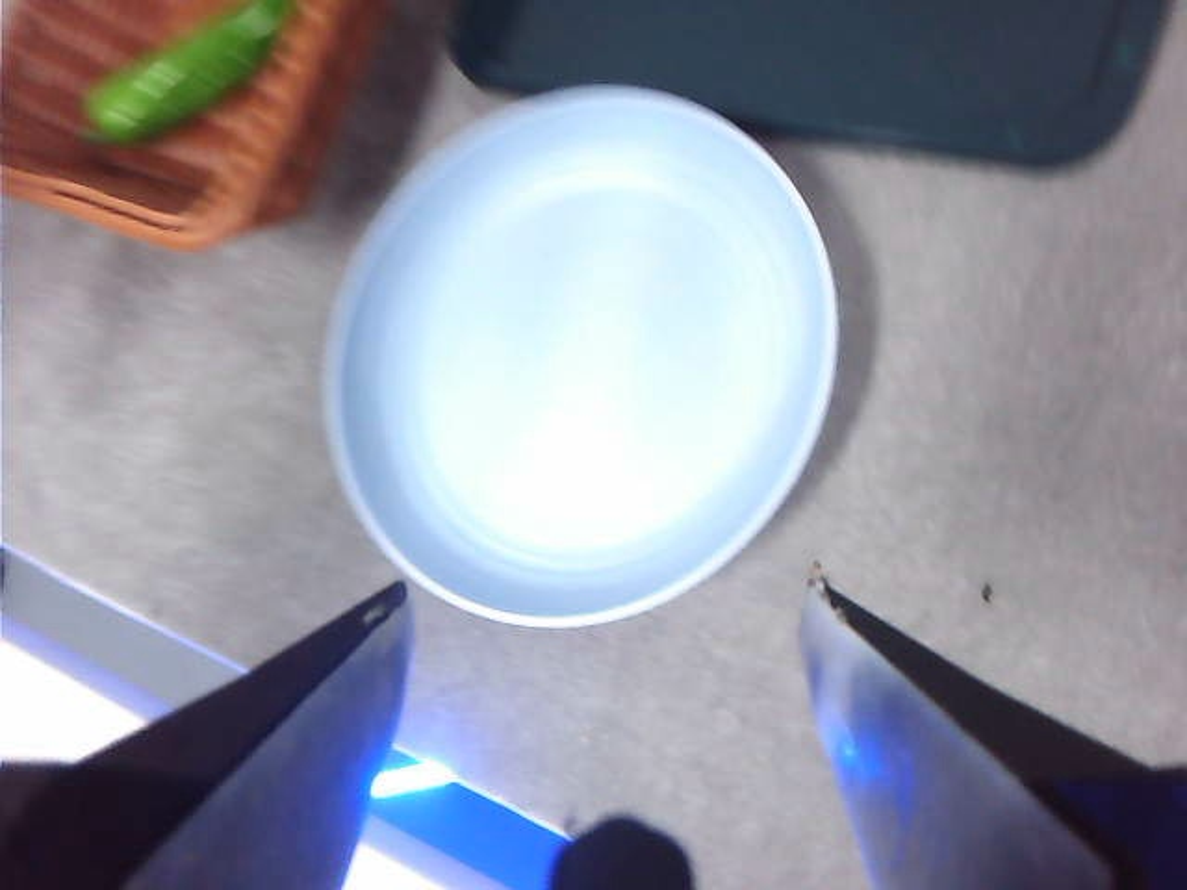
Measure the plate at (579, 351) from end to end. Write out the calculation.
Actual size ≈ 19.7 cm
Edge pixels: (470, 611), (691, 106)
Apparent size = √((691 - 470)² + (611 - 106)²) = 551 px
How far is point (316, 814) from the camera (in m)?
0.095
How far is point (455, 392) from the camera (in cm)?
34.8
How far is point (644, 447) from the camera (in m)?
0.314
